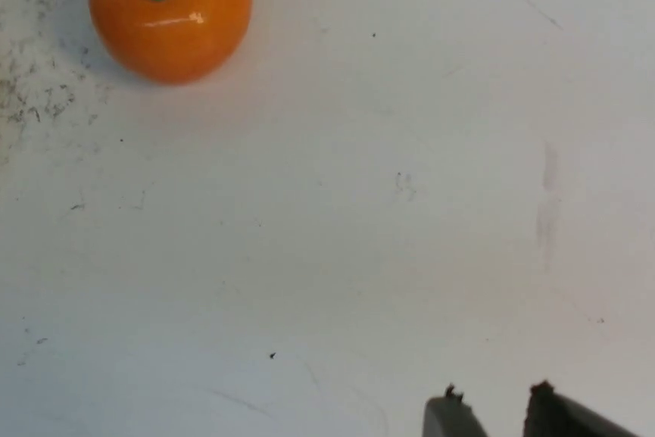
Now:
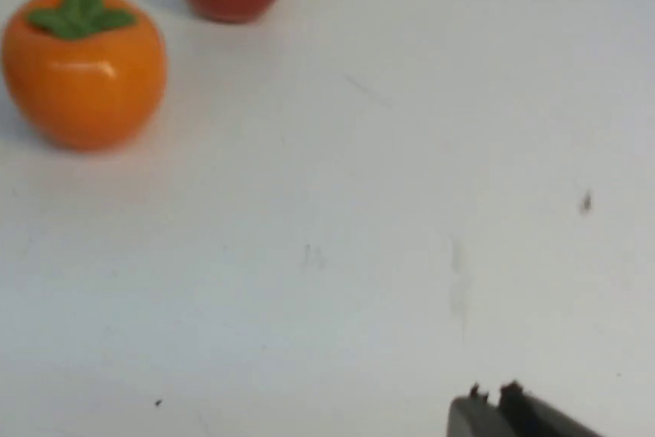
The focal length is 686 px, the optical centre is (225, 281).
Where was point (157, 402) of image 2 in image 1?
[271, 355]
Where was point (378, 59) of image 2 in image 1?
out of view
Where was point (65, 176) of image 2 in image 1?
[165, 115]
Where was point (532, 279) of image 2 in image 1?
[625, 197]
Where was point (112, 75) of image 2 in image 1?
[201, 21]
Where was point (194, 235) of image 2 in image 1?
[290, 174]
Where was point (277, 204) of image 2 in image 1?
[369, 127]
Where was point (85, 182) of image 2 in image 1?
[184, 120]
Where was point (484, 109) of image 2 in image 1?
out of view
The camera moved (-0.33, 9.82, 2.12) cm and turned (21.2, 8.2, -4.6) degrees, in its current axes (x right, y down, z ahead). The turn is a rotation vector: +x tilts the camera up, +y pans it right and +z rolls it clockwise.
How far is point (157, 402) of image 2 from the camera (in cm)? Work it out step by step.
Same point in image 1: (271, 355)
Lens distortion: small
With the camera's turn undone = (271, 355) rotated by (-21.2, -8.2, 4.6) degrees = (153, 636)
Parallax in y = 636 − 402 = 234 px
Pixels from centre = 636 − 281 = 355 px
Depth = (focal length × move down − pixels from centre × move ahead) ÷ parallax = (686 × 9.82 − 355 × 2.12) ÷ 234 = (6736.52 − 752.6) ÷ 234 = 5983.92 ÷ 234 = 25.6 cm
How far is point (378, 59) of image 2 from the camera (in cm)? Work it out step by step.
Same point in image 1: out of view, so can't triangulate
Depth ≈ 45.8 cm
